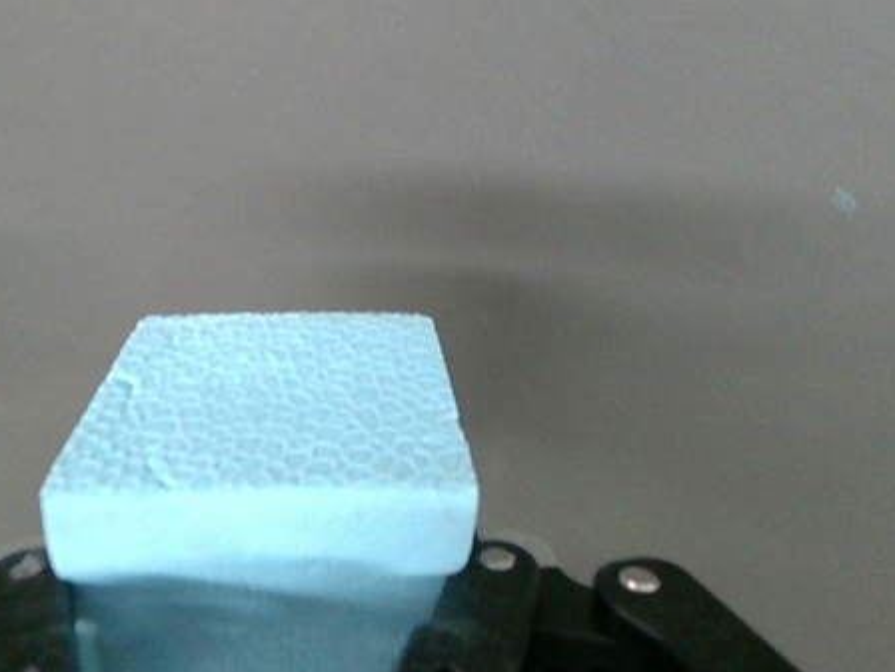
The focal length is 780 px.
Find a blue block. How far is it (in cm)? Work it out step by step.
Pixel: (260, 445)
Edges: (60, 453), (470, 453)
Apparent span = 470 - 60 = 410 px
Real span ≈ 6.1 cm
Depth = focal length * real span / apparent span = 780 * 6.1 / 410 = 11.6 cm
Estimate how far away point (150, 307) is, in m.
0.366
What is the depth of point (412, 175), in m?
0.342
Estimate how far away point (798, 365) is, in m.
0.359
